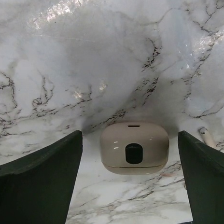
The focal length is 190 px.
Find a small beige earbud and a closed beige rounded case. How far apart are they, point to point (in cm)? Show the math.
Small beige earbud: pixel (207, 137), depth: about 15.6 cm
Closed beige rounded case: pixel (134, 147), depth: about 13.3 cm
Offset across the image: about 5.9 cm
Depth offset = 15.6 - 13.3 = 2.3 cm
Straight-line distance = sqrt(offset across the image^2 + depth offset^2) = sqrt(5.9^2 + 2.3^2) = 6.3 cm
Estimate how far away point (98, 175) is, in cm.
18.3
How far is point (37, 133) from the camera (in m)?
0.16
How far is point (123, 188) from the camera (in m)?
0.19
